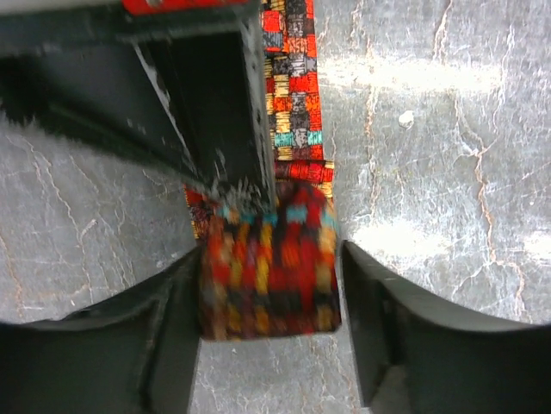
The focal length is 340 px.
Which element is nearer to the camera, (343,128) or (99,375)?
(99,375)

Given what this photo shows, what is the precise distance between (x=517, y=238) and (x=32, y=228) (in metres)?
0.227

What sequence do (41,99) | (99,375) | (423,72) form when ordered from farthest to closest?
(423,72), (41,99), (99,375)

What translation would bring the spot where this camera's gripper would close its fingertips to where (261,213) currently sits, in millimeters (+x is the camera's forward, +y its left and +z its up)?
(-30, 5, 17)

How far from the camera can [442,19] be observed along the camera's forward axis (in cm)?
13.6

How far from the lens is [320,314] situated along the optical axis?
0.109 metres

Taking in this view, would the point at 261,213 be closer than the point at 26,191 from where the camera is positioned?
Yes

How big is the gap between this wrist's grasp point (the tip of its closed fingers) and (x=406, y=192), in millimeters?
64

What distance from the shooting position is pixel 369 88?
14.2 centimetres

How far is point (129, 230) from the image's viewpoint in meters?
0.156

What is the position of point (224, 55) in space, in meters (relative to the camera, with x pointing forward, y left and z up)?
(0.079, 0.013, 0.036)

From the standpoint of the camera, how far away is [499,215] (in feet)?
0.504

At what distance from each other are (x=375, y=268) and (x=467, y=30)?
106mm

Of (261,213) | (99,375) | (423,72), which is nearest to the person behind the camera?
(99,375)

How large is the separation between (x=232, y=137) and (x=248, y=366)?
125 millimetres

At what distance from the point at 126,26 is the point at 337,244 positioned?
123mm

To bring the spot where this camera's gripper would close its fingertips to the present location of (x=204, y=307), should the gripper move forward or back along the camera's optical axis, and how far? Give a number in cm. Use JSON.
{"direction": "back", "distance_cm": 3.3}

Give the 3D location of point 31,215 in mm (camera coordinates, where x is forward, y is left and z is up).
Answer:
(155, 115, -3)

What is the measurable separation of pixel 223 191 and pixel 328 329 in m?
0.058

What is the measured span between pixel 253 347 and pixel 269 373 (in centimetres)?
1.7

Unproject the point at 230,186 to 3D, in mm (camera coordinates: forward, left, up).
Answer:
(117, 17, 7)

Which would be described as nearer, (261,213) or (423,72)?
(261,213)

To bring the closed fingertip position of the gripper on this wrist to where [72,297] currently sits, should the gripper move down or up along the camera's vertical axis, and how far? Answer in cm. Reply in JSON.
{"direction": "down", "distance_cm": 2.5}

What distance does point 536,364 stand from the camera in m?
0.039

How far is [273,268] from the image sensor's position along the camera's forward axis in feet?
0.359

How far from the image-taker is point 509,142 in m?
0.146

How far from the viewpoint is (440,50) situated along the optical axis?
0.138 meters
